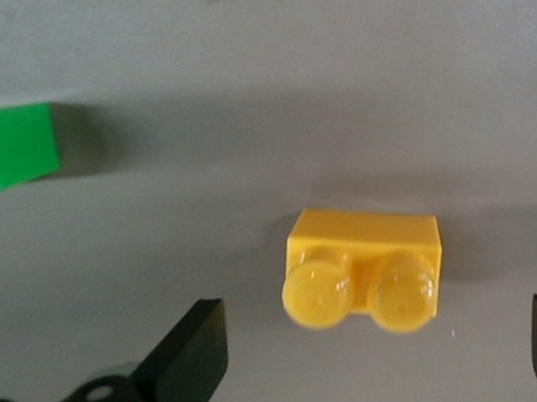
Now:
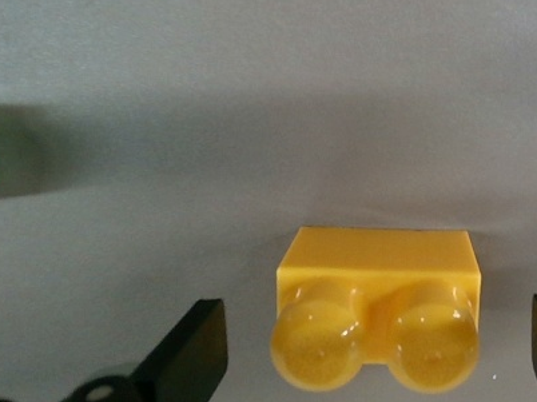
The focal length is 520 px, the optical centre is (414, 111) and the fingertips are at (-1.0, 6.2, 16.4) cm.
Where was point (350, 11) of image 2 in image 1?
[350, 40]
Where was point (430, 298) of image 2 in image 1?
[402, 263]
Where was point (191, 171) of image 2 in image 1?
[219, 161]
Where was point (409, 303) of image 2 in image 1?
[386, 266]
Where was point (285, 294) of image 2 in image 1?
[293, 257]
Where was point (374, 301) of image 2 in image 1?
[360, 263]
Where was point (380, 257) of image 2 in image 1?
[365, 232]
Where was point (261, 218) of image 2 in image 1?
[273, 200]
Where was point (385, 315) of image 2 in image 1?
[368, 274]
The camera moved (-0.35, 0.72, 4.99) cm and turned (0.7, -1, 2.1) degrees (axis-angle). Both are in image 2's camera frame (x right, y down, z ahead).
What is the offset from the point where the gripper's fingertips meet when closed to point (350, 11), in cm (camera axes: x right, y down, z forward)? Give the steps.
Same point in image 1: (350, 40)
Lens distortion: small
Without the rotation = (350, 40) rotated by (-0.7, 1, -2.1) degrees = (357, 49)
Parallax in y = 49 - 11 = 38 px
Pixels from centre = 49 - 111 = -62 px
Depth = (focal length * move down - pixels from centre * move ahead) / parallax = (520 * 0.72 - (-62) * 4.99) / 38 = (374.4 - (-309.38)) / 38 = 683.78 / 38 = 18.0 cm
Right of the camera = (x - centre x) * depth / focal length = (350 - 414) * 18.0 / 520 = -2.2 cm
Down from the camera = (y - centre y) * depth / focal length = (11 - 111) * 18.0 / 520 = -3.5 cm
From the fingertips = (right, down, depth) - fingertips = (-2.2, -3.5, 18.0) - (-1.0, 6.2, 16.4) = (-1.2, -9.7, 1.6) cm
Is that point where the fingertips would close? no
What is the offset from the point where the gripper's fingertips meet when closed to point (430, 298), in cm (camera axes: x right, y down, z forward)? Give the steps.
Same point in image 1: (402, 263)
Lens distortion: small
Without the rotation = (402, 263) rotated by (-0.7, 1, -2.1) degrees = (417, 270)
Parallax in y = 270 - 298 = -28 px
Pixels from centre = 270 - 111 = 159 px
Depth = (focal length * move down - pixels from centre * move ahead) / parallax = (520 * 0.72 - 159 * 4.99) / (-28) = (374.4 - 793.41) / (-28) = -419.01 / (-28) = 15.0 cm
Right of the camera = (x - centre x) * depth / focal length = (430 - 414) * 15.0 / 520 = 0.5 cm
Down from the camera = (y - centre y) * depth / focal length = (298 - 111) * 15.0 / 520 = 5.4 cm
From the fingertips = (right, down, depth) - fingertips = (0.5, 5.4, 15.0) - (-1.0, 6.2, 16.4) = (1.5, -0.8, -1.4) cm
Is that point where the fingertips would close? yes
